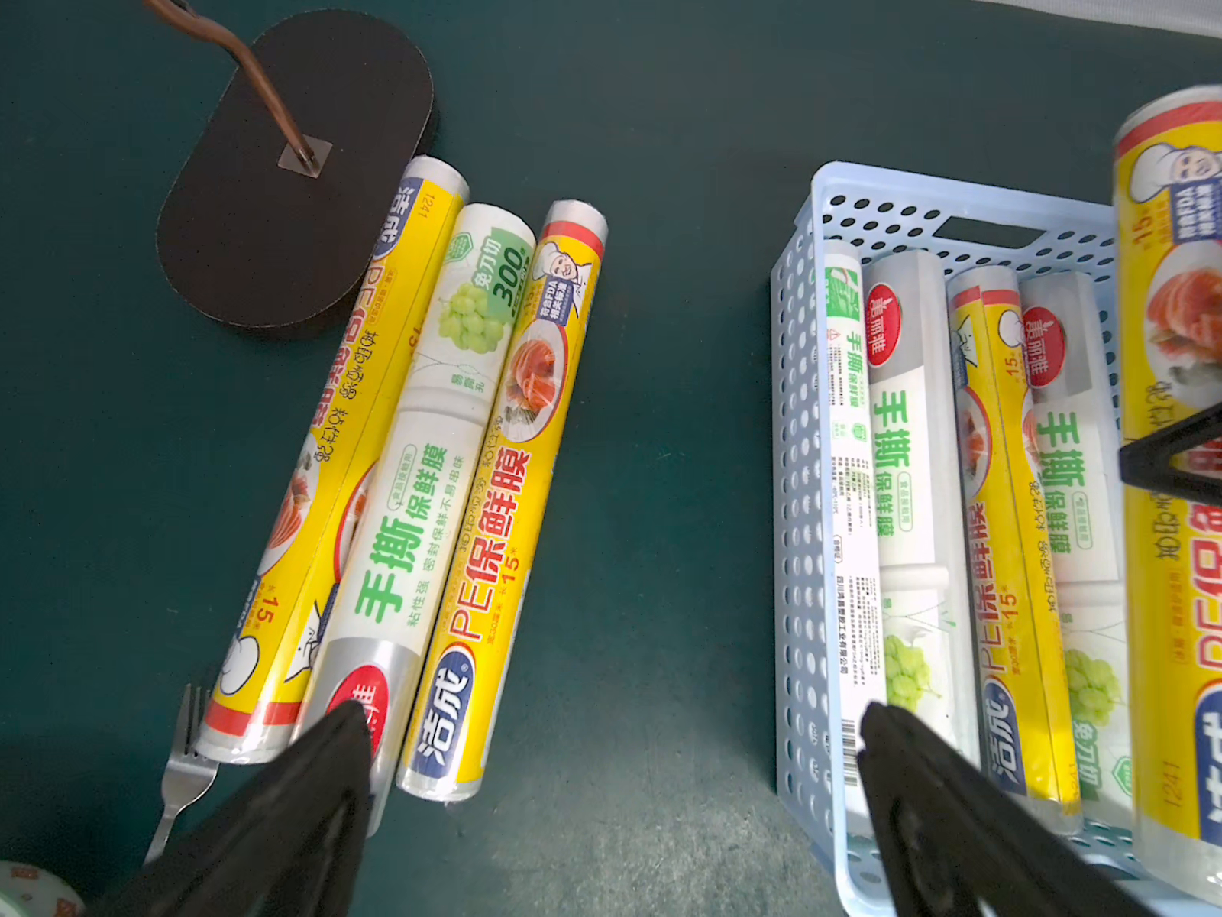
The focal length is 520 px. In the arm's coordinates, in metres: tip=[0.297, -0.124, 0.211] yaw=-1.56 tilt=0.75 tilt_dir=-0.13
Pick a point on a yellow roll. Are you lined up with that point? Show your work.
Yellow roll: pixel (1183, 316)
Spot straight below the gripper: (576, 642)
Gap right in the image ~ 0.240 m
Gap up in the image ~ 0.125 m
Image right, in the arm's axes = (cos(yaw), sin(yaw)) = (cos(-1.56), sin(-1.56)) = (0.011, -1.000)
Image up, in the arm's axes = (-sin(yaw), cos(yaw)) = (1.000, 0.011)
Move = gap right * image right + gap up * image up = 0.240 * (0.011, -1.000) + 0.125 * (1.000, 0.011) = (0.128, -0.239) m
Target = tip + move = (0.297, -0.124) + (0.128, -0.239) = (0.425, -0.363) m
Length of the move = sqrt(0.128**2 + (-0.239)**2) = 0.271 m
Lined up (within 0.02 m)? 0.271 >= 0.02, so no
